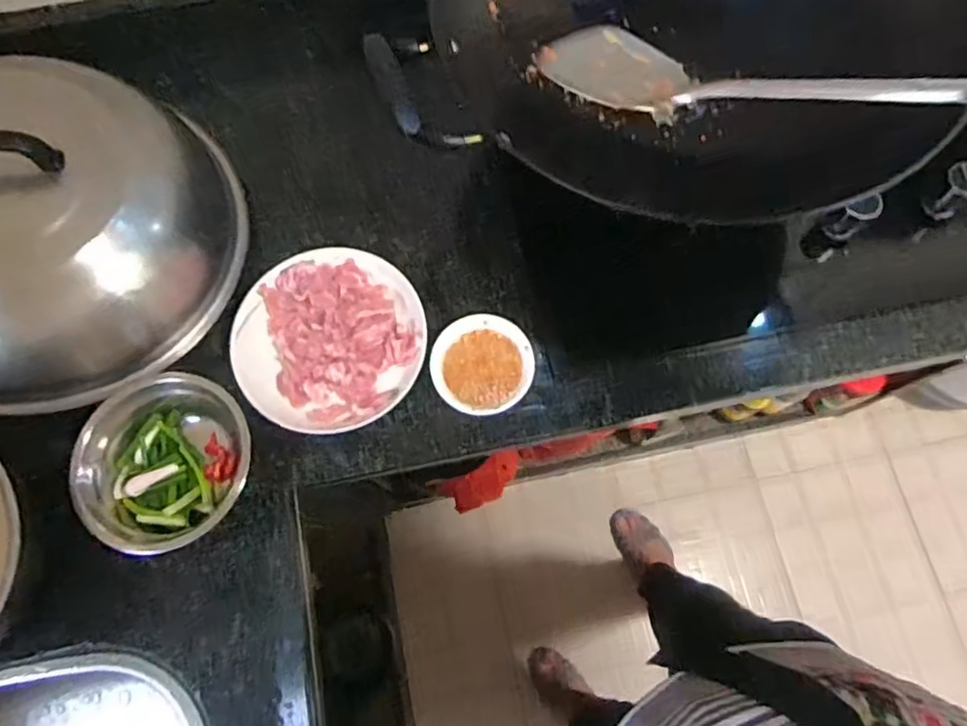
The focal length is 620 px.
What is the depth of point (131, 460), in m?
0.53
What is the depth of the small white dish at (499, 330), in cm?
59.8
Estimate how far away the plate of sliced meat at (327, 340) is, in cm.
60.5
